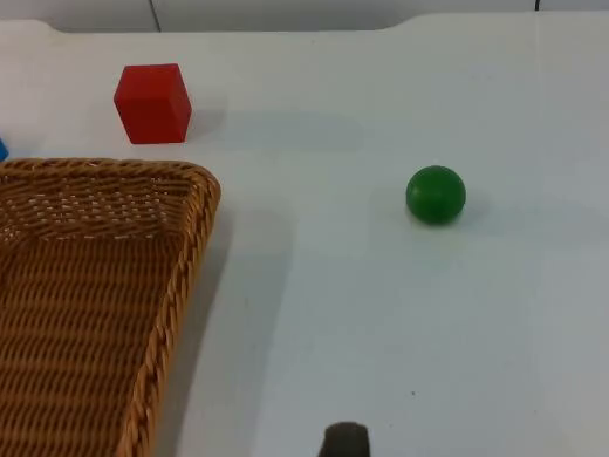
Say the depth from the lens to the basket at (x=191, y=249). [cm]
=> 46.0 cm
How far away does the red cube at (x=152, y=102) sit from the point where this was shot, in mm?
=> 597 mm
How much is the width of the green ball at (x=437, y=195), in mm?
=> 44 mm
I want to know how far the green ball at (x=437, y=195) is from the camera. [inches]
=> 20.3 in
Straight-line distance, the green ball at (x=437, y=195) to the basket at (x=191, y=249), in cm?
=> 18.0 cm
